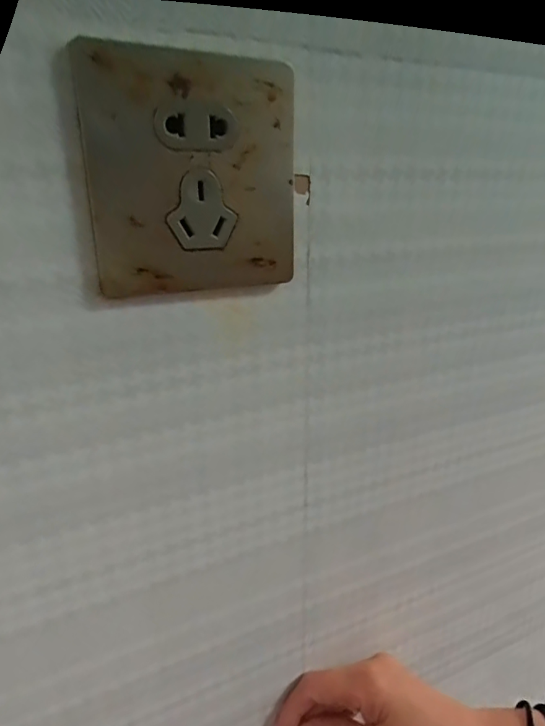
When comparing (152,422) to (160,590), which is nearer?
(152,422)

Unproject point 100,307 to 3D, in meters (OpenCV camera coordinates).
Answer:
(-0.070, -0.023, 0.200)

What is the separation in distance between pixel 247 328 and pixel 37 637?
0.580ft

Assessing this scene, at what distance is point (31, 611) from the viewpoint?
22.6cm

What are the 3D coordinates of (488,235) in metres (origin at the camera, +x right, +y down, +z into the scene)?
(0.127, -0.075, 0.289)

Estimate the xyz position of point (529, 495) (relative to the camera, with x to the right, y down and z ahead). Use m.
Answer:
(0.201, 0.104, 0.382)

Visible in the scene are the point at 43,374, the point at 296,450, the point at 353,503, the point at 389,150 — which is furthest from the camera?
the point at 353,503

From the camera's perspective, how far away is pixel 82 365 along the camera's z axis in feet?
0.67

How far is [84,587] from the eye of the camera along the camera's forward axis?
235 mm

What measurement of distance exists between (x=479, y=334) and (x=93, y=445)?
0.23 metres

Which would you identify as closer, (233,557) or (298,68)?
(298,68)

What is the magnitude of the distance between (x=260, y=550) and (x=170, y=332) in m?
0.14

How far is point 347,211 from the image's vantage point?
0.24m

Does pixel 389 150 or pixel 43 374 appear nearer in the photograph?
pixel 43 374

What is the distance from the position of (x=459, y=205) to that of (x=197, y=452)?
19.6 centimetres

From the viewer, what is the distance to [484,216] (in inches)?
11.28

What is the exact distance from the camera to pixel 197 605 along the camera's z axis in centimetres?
27.2

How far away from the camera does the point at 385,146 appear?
24.2 centimetres

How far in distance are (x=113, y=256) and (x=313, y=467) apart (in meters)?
0.16

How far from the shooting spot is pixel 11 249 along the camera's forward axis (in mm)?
181

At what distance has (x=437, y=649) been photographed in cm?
38.5

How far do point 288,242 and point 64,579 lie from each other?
0.19 meters

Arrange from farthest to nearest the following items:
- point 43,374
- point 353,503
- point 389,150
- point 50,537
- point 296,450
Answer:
point 353,503 > point 296,450 > point 389,150 > point 50,537 > point 43,374
